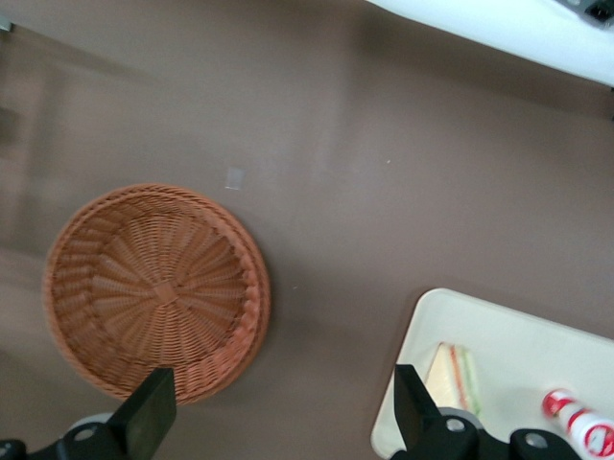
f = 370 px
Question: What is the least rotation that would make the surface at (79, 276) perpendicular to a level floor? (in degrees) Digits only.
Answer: 35

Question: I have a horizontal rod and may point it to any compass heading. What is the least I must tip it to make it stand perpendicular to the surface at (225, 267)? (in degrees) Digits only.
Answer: 88

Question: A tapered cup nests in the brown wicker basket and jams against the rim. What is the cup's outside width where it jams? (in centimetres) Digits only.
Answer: 27.4

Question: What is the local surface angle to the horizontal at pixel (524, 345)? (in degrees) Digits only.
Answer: 0

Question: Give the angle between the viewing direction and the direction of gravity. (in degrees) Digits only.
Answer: 3

